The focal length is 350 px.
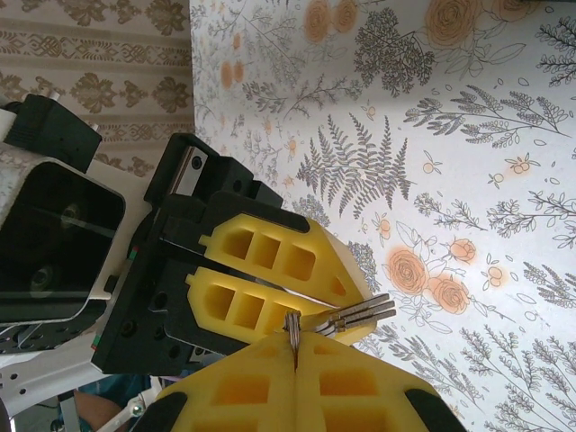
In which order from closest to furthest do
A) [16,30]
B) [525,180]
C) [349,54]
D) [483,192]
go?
[525,180] → [483,192] → [349,54] → [16,30]

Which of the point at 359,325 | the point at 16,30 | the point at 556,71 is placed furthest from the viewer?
the point at 16,30

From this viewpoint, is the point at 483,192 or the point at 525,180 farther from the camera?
the point at 483,192

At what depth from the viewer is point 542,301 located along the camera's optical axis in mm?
214

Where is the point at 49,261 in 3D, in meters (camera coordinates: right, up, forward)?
(-0.067, -0.013, 0.097)

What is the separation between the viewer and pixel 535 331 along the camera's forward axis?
0.220 m

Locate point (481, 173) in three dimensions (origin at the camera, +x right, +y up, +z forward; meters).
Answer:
(0.127, 0.028, 0.233)

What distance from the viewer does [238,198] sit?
131mm

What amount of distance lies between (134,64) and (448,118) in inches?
23.59

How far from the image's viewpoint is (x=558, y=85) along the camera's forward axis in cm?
19.0

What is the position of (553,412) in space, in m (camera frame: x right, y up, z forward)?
(0.166, -0.124, 0.219)

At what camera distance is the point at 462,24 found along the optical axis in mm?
227

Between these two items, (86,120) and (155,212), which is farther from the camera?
(86,120)

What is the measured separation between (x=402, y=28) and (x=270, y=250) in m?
0.226

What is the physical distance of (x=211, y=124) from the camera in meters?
0.594

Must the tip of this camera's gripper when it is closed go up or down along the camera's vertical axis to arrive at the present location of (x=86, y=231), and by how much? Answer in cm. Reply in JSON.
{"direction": "up", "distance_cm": 3.1}

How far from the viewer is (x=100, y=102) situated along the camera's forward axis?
62.8 cm

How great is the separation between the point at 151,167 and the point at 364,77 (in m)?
0.535

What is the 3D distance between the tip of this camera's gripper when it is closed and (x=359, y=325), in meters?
0.028

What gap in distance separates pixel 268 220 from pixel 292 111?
0.296 meters

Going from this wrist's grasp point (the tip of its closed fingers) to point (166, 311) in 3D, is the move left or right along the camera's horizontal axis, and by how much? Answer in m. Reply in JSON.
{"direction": "left", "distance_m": 0.048}

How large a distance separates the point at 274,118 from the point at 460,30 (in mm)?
241

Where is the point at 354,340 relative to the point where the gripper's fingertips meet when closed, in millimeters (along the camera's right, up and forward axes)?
(20, -6, 22)

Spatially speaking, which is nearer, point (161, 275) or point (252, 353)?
point (252, 353)

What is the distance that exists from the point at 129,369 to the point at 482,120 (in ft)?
0.791

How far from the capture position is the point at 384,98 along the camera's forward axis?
28.9 cm

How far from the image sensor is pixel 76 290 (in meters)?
0.109
